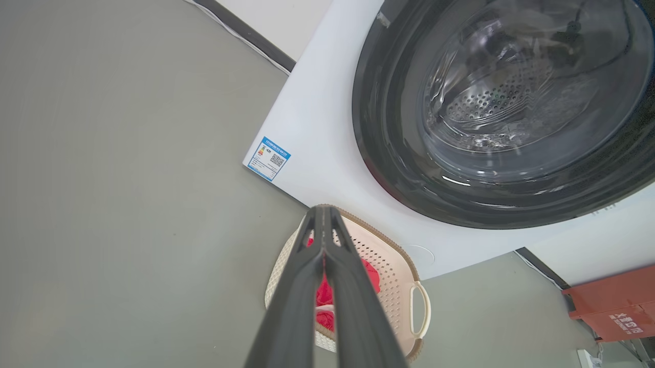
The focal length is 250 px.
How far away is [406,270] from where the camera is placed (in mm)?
553

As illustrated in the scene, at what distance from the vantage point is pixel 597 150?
1.322ft

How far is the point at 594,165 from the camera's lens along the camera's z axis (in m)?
0.412

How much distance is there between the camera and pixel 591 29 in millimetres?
303

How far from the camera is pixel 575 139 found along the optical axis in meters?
0.412

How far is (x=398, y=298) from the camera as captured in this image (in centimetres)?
55.5
